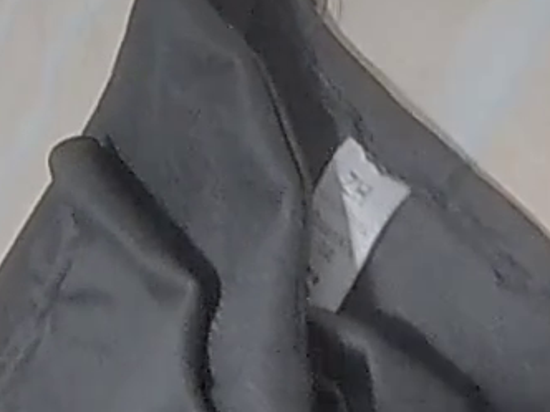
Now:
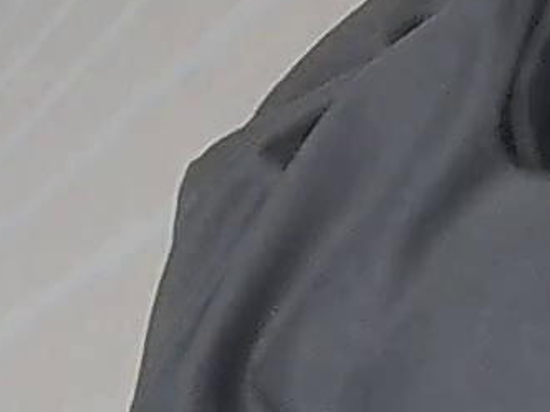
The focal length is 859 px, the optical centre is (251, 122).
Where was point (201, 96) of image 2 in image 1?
out of view
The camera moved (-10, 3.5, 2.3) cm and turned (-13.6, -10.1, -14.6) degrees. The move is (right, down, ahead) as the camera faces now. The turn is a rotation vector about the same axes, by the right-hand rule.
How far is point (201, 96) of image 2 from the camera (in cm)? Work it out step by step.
In image 1: out of view, so can't triangulate
Depth by eye: about 37.6 cm
